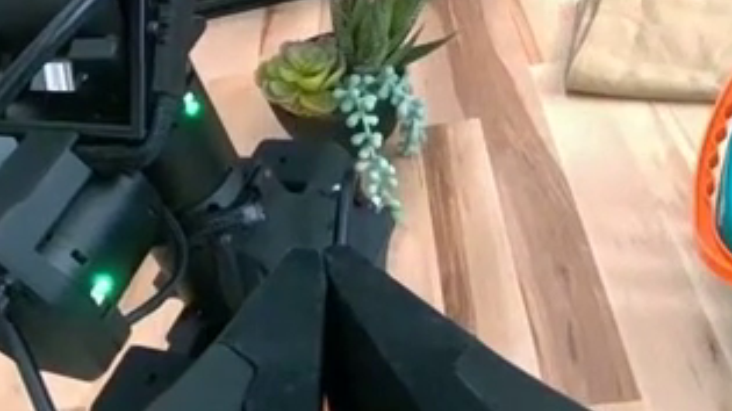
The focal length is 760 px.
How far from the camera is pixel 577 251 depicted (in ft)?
1.542

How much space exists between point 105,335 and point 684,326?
30.7 centimetres

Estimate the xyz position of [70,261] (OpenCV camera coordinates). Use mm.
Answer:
(-97, 19, 238)

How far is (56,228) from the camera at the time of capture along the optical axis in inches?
9.46

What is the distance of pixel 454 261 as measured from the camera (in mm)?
484

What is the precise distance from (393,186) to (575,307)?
5.55 inches

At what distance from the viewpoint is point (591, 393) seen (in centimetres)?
41.0

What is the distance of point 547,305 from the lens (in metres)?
0.450

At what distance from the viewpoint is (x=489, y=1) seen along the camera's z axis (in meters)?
0.661

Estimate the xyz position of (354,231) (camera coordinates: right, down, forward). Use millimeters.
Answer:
(-6, 11, 327)

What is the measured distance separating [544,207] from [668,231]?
0.070m

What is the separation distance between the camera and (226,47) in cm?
70.0

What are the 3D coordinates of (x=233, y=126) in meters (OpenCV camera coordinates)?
(-0.111, -0.066, 0.619)

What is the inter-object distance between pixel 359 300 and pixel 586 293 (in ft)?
1.260

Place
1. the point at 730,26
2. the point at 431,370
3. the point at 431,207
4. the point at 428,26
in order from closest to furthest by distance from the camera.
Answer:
the point at 431,370, the point at 431,207, the point at 730,26, the point at 428,26

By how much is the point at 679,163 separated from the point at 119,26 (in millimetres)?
383

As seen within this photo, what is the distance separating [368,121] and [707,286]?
218mm

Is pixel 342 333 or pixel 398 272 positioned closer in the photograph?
pixel 342 333

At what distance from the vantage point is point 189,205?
0.282m

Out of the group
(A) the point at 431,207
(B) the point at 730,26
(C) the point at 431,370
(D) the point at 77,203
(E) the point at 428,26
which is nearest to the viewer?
(C) the point at 431,370

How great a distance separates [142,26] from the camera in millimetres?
235

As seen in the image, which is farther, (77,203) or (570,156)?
(570,156)
